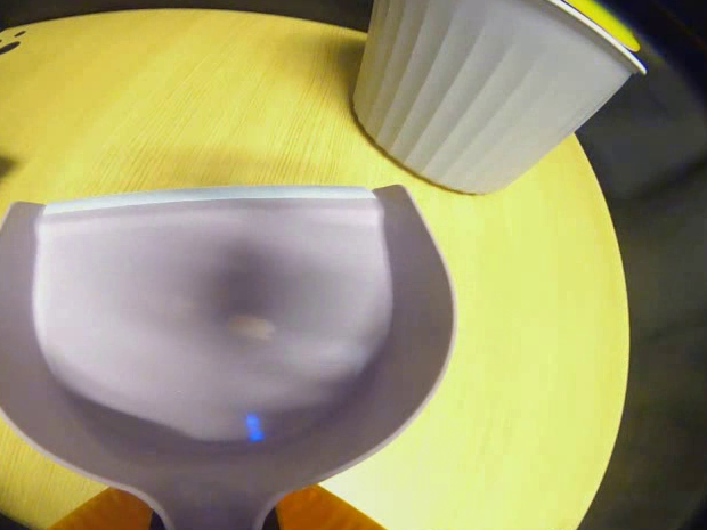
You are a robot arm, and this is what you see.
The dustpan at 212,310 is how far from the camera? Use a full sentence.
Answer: Looking through the camera, the dustpan at 212,310 is about 0.164 meters away.
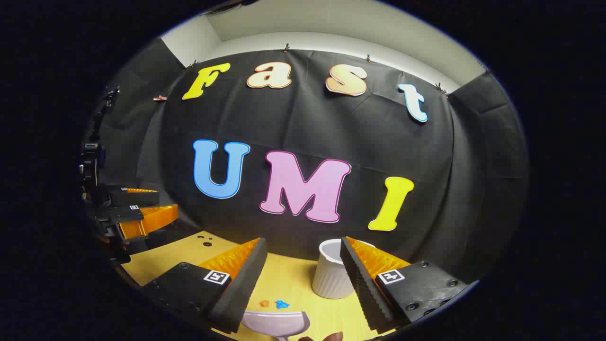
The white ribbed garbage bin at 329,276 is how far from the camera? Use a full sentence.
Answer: Looking through the camera, the white ribbed garbage bin at 329,276 is about 0.367 meters away.
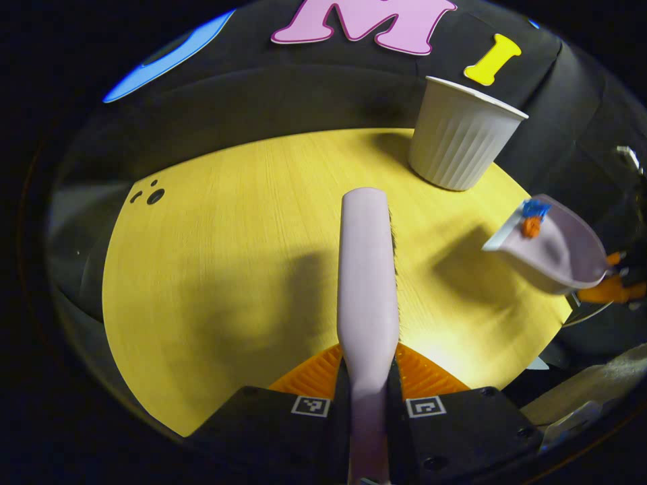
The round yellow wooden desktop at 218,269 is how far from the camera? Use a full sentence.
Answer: Looking through the camera, the round yellow wooden desktop at 218,269 is about 0.278 meters away.
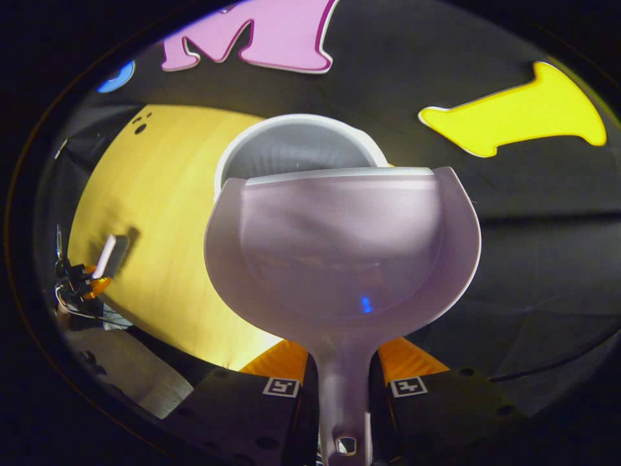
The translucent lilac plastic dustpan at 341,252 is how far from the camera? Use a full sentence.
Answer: Looking through the camera, the translucent lilac plastic dustpan at 341,252 is about 0.169 meters away.
